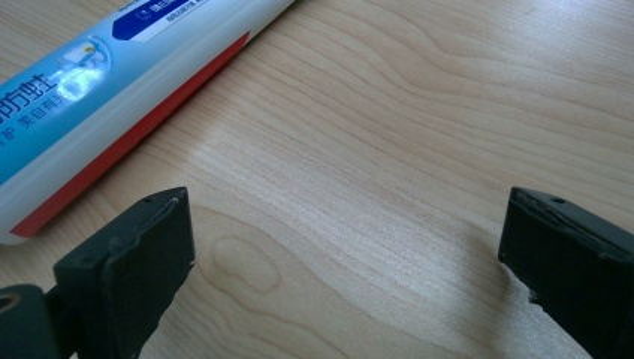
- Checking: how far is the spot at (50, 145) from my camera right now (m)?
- Around 0.096 m.
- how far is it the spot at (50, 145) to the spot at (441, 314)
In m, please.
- They're about 0.127 m apart.
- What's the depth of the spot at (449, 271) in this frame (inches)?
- About 4.0 in.
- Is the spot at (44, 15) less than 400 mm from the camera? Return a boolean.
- true
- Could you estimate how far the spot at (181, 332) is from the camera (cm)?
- 9.8 cm, roughly.
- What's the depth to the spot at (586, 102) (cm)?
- Roughly 12.8 cm from the viewpoint.
